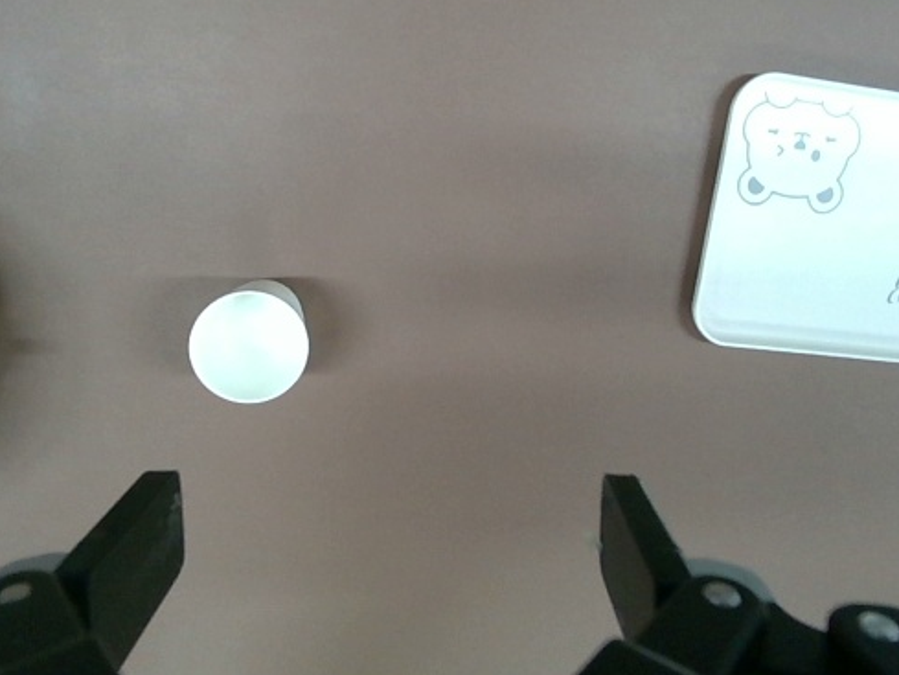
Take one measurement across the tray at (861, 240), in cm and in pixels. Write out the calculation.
True span ≈ 22.5 cm
Edge pixels: (852, 358), (878, 91)
Apparent span = sqrt((878 - 852)^2 + (358 - 91)^2) = 268 px
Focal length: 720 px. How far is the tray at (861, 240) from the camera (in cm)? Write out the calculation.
Distance = focal length * true span / apparent span = 720 * 22.5 / 268 = 60.4 cm
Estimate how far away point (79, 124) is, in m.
0.512
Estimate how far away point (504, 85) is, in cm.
54.1
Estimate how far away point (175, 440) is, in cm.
55.8
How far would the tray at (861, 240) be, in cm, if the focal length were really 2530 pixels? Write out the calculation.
Distance = focal length * true span / apparent span = 2530 * 22.5 / 268 = 212.4 cm
